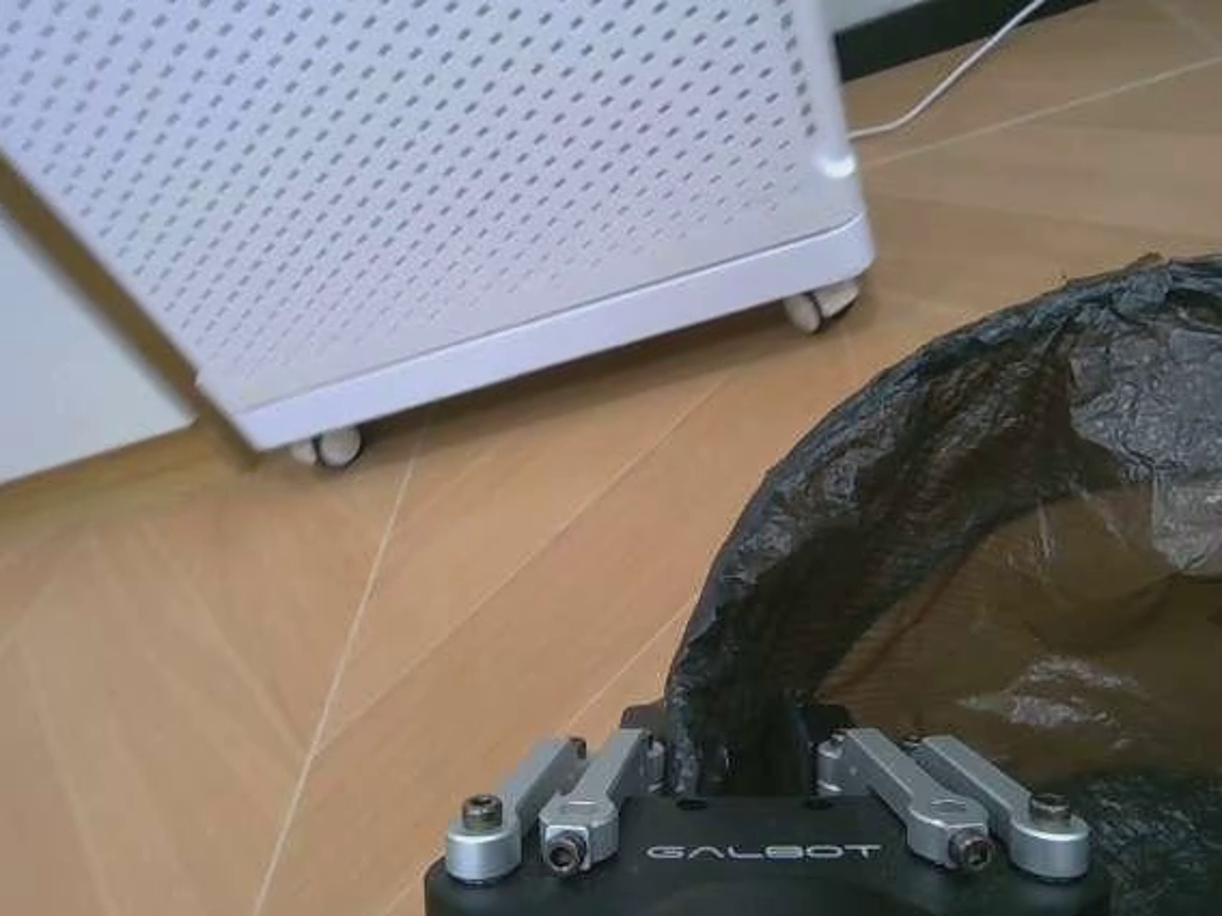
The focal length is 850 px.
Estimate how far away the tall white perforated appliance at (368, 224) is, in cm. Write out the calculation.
Physical span: about 56.7 cm
Opposite edges: (70, 224), (865, 224)
Span in pixels = 865 - 70 = 795 px
Distance from the camera = focal length * physical span / span in pixels = 850 * 56.7 / 795 = 60.6 cm
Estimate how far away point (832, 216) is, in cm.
60.3
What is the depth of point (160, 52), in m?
0.52
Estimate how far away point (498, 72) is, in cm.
52.7
